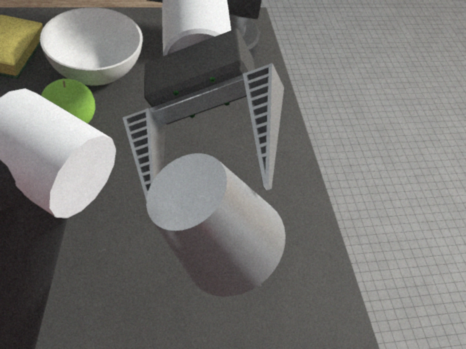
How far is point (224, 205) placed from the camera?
0.365m

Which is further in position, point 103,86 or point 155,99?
point 103,86

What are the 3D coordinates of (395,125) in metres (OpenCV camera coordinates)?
(0.587, -0.177, 2.013)

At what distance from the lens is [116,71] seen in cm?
74.0

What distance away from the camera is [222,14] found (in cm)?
52.0

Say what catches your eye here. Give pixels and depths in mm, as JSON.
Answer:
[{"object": "bowl", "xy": [92, 44], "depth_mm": 823}]

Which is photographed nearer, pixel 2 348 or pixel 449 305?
pixel 2 348

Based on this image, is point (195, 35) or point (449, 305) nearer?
point (195, 35)

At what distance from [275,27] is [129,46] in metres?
1.583

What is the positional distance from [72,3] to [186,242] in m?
1.037

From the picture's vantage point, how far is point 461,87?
7.188 ft

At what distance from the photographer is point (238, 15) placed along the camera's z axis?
2.589 ft

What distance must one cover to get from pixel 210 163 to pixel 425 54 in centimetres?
213.4

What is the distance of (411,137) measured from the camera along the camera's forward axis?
1985 mm

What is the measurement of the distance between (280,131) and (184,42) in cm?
29.9

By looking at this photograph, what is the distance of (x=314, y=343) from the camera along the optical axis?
0.583 meters

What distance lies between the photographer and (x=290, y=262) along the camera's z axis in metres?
0.641

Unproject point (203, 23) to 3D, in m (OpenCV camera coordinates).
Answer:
(-0.026, -0.134, 0.496)
